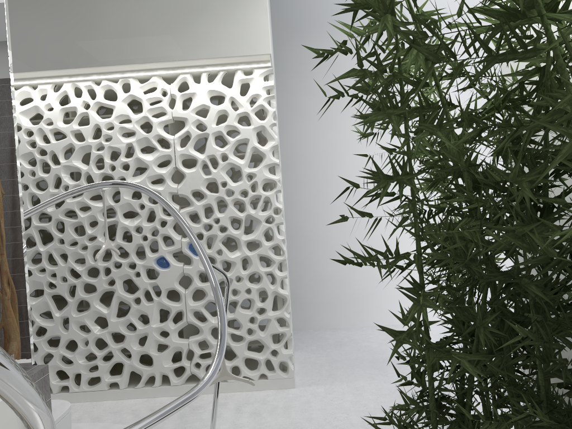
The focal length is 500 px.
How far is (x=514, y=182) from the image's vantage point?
1.65 meters

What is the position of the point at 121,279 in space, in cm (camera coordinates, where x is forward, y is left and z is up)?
(483, 161, -64)

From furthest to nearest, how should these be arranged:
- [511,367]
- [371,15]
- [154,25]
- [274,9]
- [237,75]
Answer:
[274,9]
[237,75]
[154,25]
[511,367]
[371,15]

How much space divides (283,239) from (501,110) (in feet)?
9.81

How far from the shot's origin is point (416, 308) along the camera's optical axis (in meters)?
1.73

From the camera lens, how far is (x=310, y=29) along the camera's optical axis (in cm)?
702

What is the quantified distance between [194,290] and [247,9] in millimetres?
2647

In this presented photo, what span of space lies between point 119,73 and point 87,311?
2324 mm

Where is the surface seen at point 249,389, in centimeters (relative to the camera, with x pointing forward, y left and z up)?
(480, 35, -170)

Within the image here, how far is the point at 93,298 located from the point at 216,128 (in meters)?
2.03

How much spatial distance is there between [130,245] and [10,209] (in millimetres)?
2274

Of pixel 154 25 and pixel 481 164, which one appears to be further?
pixel 154 25

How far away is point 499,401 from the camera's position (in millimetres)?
1804

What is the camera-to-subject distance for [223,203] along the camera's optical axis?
5.00m

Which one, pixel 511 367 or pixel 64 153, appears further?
pixel 64 153

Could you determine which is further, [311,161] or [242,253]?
[311,161]

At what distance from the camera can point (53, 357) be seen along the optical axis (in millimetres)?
4830

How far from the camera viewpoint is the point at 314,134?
23.1ft

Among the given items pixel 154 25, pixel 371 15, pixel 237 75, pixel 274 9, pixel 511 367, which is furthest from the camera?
pixel 274 9

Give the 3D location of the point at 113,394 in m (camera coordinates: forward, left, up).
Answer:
(4.81, 1.67, -1.75)

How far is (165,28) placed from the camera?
438cm

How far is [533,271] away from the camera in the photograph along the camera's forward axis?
329 cm

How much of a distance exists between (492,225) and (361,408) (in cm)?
285
